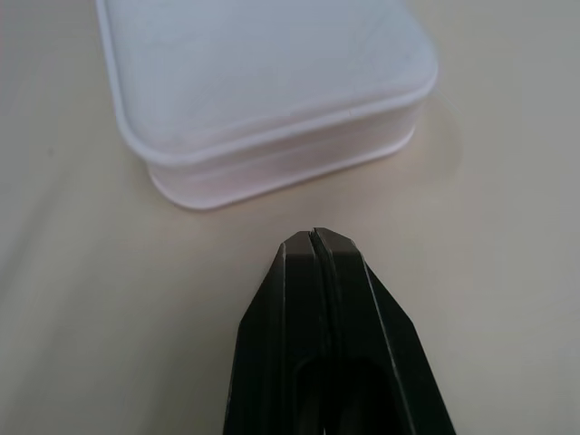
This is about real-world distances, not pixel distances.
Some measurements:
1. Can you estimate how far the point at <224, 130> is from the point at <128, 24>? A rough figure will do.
6 cm
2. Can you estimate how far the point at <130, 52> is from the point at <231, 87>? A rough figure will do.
4 cm
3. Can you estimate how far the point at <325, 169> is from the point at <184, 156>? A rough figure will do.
5 cm
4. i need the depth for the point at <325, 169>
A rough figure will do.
12 cm
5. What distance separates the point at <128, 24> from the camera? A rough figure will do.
12 cm
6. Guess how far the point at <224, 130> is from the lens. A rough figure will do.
9 cm
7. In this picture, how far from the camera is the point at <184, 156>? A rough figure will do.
9 cm
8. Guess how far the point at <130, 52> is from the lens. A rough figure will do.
11 cm
